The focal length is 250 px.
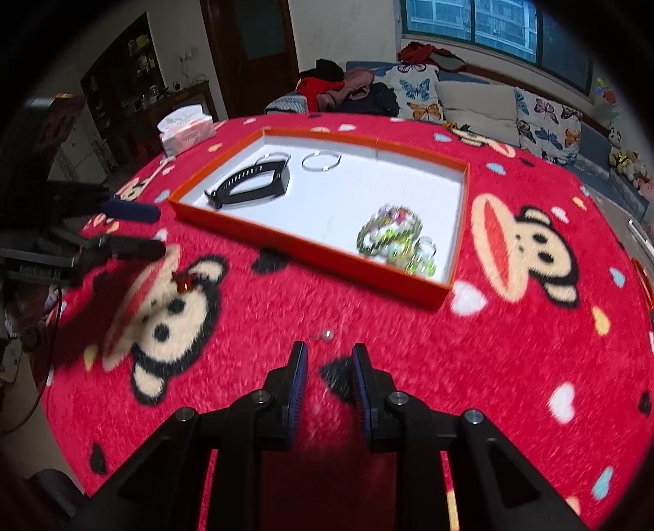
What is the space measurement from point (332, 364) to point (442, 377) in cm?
7.0

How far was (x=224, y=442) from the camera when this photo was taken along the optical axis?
55 millimetres

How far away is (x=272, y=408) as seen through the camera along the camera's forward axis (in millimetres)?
74

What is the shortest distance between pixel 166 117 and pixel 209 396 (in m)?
0.589

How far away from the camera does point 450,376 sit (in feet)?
0.448

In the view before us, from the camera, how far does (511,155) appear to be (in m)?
0.304

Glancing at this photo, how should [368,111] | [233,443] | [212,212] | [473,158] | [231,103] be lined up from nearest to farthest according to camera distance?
[233,443]
[212,212]
[473,158]
[368,111]
[231,103]

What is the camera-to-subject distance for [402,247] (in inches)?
7.28

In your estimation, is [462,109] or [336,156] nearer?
[336,156]

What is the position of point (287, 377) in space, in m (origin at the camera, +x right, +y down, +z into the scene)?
(-0.015, 0.037, 0.092)

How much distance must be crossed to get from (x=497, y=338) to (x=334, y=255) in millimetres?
132

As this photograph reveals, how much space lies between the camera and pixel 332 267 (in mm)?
185

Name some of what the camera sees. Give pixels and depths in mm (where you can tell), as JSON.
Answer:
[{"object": "tissue box", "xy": [186, 127], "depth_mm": 390}, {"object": "orange tray", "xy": [311, 253], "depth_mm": 183}, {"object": "pearl earring", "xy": [325, 335], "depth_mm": 161}, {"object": "sofa", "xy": [470, 98], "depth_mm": 1099}, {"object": "black wristband", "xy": [254, 184]}]

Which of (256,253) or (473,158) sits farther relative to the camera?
(473,158)

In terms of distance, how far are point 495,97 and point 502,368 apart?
182.8 cm

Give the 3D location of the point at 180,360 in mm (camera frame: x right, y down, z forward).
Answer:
(-108, 57, 155)

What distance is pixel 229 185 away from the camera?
26.8cm

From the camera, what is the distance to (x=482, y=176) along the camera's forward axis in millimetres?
262
